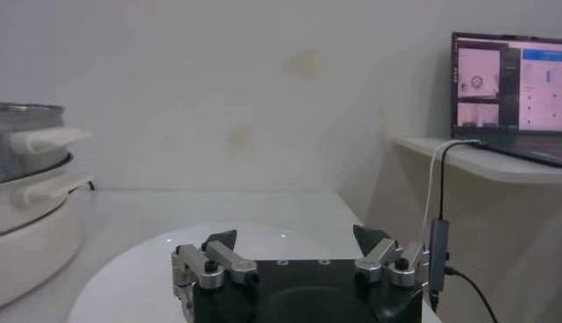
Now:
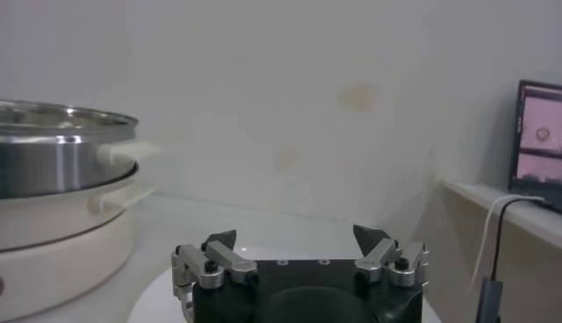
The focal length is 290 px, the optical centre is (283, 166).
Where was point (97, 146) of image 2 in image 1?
[10, 134]
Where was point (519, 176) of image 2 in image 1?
[459, 124]
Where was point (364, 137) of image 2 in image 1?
[314, 104]
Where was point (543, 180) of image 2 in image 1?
[480, 125]
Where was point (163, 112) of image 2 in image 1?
[103, 103]
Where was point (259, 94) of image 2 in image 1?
[202, 72]
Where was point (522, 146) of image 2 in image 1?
[460, 95]
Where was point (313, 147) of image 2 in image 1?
[265, 121]
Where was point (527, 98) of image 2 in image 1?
[460, 49]
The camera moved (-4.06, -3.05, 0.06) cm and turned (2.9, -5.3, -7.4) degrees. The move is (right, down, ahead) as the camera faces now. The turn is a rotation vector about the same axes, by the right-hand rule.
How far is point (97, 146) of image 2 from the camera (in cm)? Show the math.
In image 1: (10, 134)
Lens distortion: small
With the camera's turn undone = (10, 134) rotated by (-2.9, 5.3, 7.4) degrees = (63, 120)
Parallax in x = 63 − 97 = -34 px
Pixels from centre = 63 − 283 = -220 px
Depth = (focal length × move right − pixels from centre × move ahead) ÷ parallax = (290 × (-4.06) − (-220) × 0.06) ÷ (-34) = (-1177.4 − (-13.2)) ÷ (-34) = -1164.2 ÷ (-34) = 34.2 cm
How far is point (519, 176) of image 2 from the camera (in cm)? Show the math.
In image 1: (459, 124)
Lens distortion: small
With the camera's turn undone = (459, 124) rotated by (-2.9, 5.3, 7.4) degrees = (500, 163)
Parallax in x = 500 − 519 = -19 px
Pixels from centre = 500 − 283 = 217 px
Depth = (focal length × move right − pixels from centre × move ahead) ÷ parallax = (290 × (-4.06) − 217 × 0.06) ÷ (-19) = (-1177.4 − 13.02) ÷ (-19) = -1190.42 ÷ (-19) = 62.7 cm
